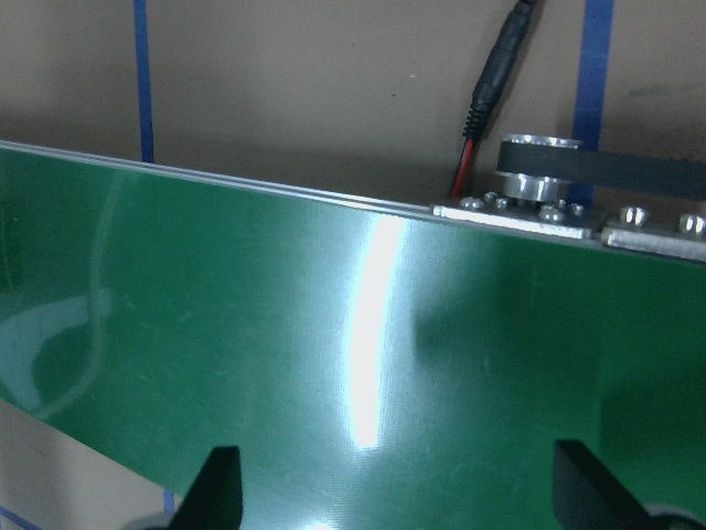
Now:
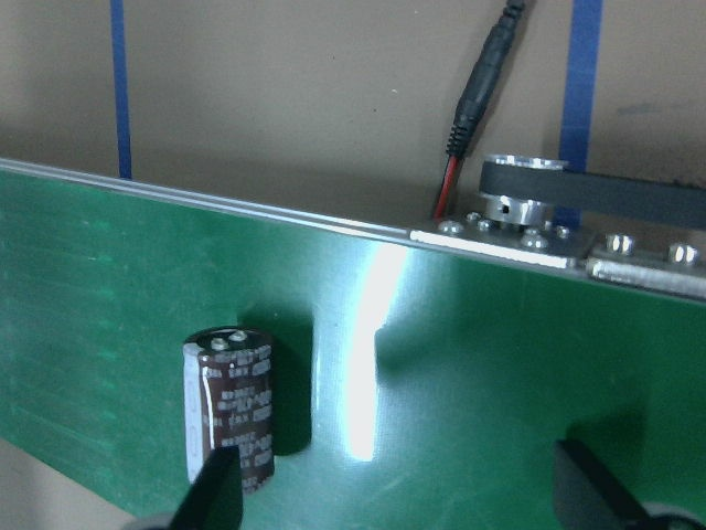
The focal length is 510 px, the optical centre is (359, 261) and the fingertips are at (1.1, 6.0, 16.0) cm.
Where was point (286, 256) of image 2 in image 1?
[307, 234]
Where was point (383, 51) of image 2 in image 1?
[401, 37]
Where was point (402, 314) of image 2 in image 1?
[423, 288]
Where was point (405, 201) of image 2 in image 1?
[423, 182]
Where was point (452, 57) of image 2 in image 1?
[469, 43]
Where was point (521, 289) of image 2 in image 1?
[539, 260]
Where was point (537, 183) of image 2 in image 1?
[553, 161]
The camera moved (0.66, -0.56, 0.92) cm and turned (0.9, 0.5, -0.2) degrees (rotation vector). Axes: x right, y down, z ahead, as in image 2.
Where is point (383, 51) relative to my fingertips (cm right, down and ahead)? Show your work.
Match in image 1: (401, 37)
Lens distortion: small
Without the rotation = (401, 37) rotated by (-0.9, -0.5, 0.2) degrees = (397, 47)
Disparity in x = 397 - 383 = 14 px
Pixels from centre = 397 - 359 = 38 px
Depth = (focal length * move right - pixels from centre * move ahead) / disparity = (510 * 0.66 - 38 * 0.92) / 14 = (336.6 - 34.96) / 14 = 301.64 / 14 = 21.5 cm
Right of the camera = (x - centre x) * depth / focal length = (383 - 359) * 21.5 / 510 = 1.0 cm
Down from the camera = (y - centre y) * depth / focal length = (51 - 261) * 21.5 / 510 = -8.9 cm
Offset = (right, down, depth) - fingertips = (1.0, -8.9, 21.5) - (1.1, 6.0, 16.0) = (-0.1, -14.9, 5.5) cm
Between the fingers? no
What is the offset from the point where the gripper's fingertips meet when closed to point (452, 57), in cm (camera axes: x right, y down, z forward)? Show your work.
Match in image 1: (469, 43)
Lens distortion: small
Without the rotation = (469, 43) rotated by (-0.9, -0.5, 0.2) degrees = (464, 53)
Disparity in x = 464 - 452 = 12 px
Pixels from centre = 464 - 359 = 105 px
Depth = (focal length * move right - pixels from centre * move ahead) / disparity = (510 * 0.66 - 105 * 0.92) / 12 = (336.6 - 96.6) / 12 = 240 / 12 = 20.0 cm
Right of the camera = (x - centre x) * depth / focal length = (452 - 359) * 20.0 / 510 = 3.6 cm
Down from the camera = (y - centre y) * depth / focal length = (57 - 261) * 20.0 / 510 = -8.0 cm
Offset = (right, down, depth) - fingertips = (3.6, -8.0, 20.0) - (1.1, 6.0, 16.0) = (2.5, -14.0, 4.0) cm
Between the fingers? no
